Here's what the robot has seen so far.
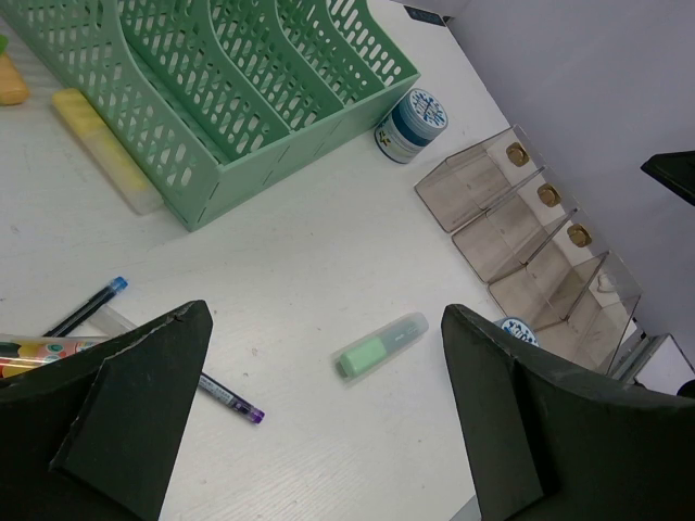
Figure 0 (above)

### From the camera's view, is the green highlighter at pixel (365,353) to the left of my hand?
No

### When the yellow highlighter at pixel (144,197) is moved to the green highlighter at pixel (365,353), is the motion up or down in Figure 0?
Down

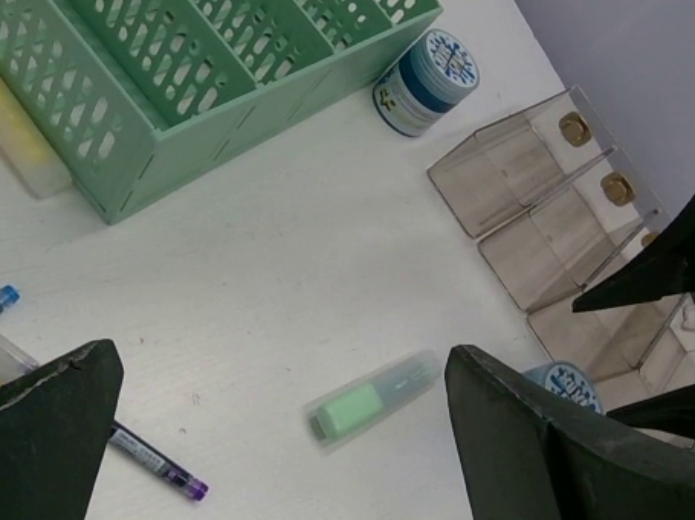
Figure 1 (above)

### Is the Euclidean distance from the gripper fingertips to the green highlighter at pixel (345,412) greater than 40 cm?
No

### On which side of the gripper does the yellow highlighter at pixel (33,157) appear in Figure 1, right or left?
Left

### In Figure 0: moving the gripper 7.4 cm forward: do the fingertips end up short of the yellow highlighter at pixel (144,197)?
Yes

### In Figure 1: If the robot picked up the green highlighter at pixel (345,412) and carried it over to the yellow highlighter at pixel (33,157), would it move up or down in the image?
Up

